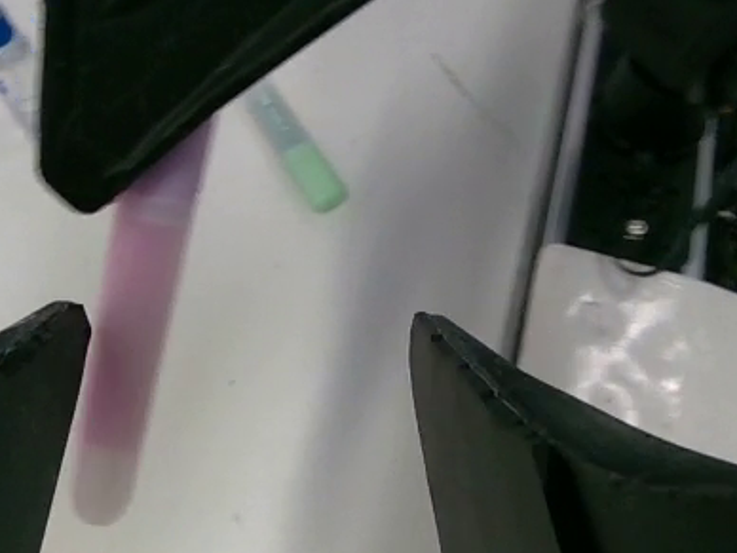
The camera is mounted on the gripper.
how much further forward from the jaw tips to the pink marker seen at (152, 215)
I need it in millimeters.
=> 11 millimeters or so.
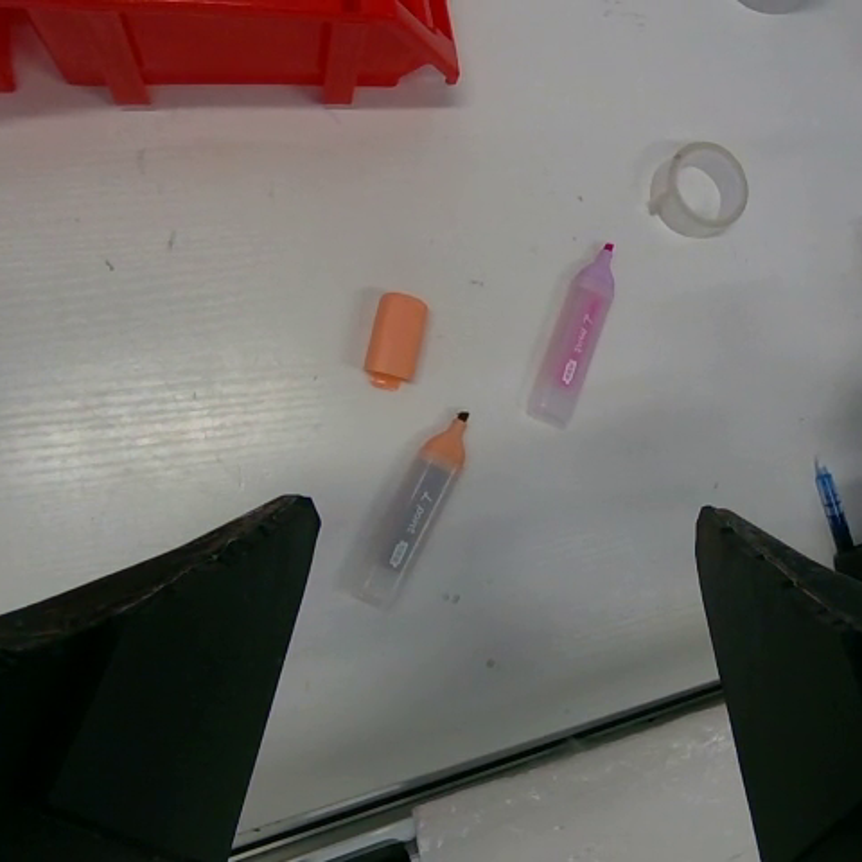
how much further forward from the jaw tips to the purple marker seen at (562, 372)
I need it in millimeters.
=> 177 millimeters or so.
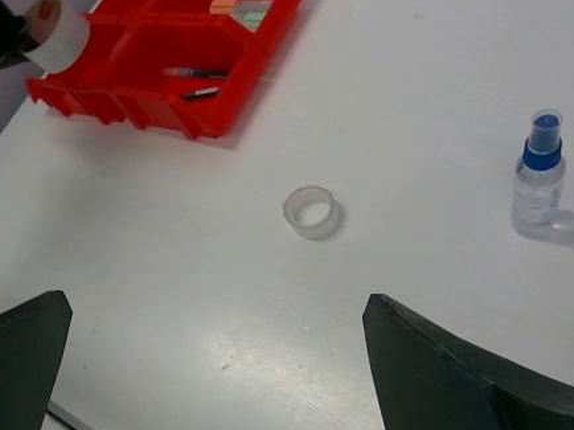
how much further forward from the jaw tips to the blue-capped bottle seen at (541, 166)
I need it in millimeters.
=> 181 millimeters or so.
